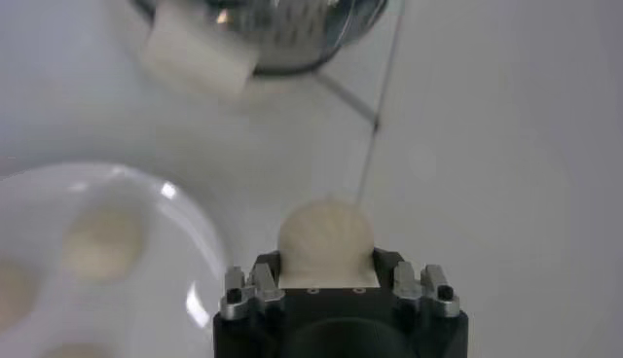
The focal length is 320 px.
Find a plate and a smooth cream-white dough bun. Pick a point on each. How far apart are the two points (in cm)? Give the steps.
Plate: at (141, 314), depth ~ 39.5 cm
Smooth cream-white dough bun: at (102, 242), depth ~ 37.7 cm
Difference in the image plane ~ 10.0 cm
Depth difference = 39.5 - 37.7 = 1.8 cm
Straight-line distance = sqrt(difference in the image plane**2 + depth difference**2) = sqrt(10.0**2 + 1.8**2) = 10.2 cm
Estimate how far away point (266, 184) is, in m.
0.490
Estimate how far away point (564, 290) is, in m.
0.872
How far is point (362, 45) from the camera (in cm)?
60.3
